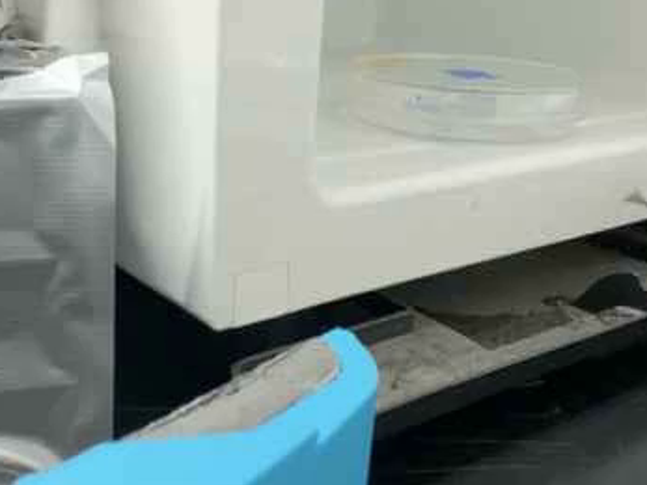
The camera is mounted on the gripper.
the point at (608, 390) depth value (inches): 11.6
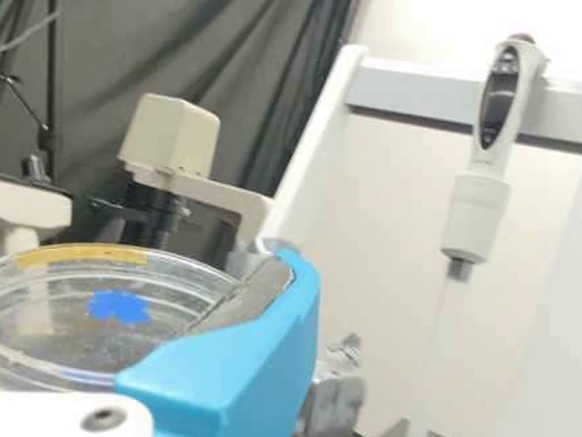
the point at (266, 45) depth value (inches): 50.9
